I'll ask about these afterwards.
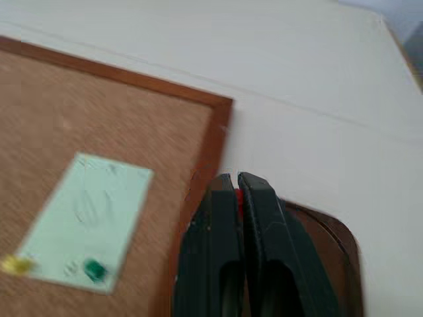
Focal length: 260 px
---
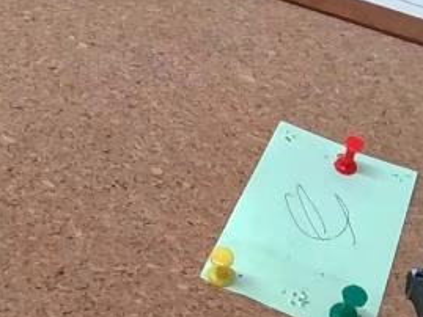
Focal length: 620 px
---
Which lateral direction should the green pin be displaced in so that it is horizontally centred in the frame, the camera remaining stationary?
left
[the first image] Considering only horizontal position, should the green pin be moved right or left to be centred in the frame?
right
